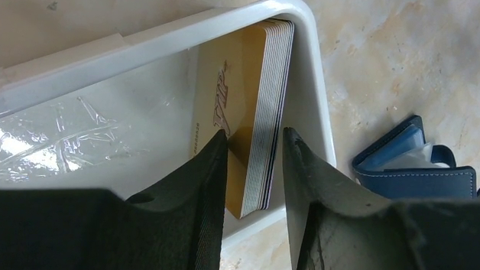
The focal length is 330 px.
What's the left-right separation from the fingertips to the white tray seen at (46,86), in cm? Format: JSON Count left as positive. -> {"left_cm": 6.5}
